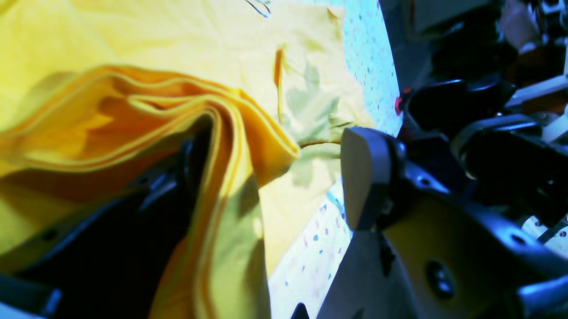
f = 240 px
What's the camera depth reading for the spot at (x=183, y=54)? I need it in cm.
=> 18.0 cm
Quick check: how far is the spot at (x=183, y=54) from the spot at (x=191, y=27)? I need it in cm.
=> 2.4 cm
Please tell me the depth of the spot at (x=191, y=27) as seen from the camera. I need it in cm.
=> 18.5 cm
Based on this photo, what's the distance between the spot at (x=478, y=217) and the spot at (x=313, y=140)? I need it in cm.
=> 23.3 cm
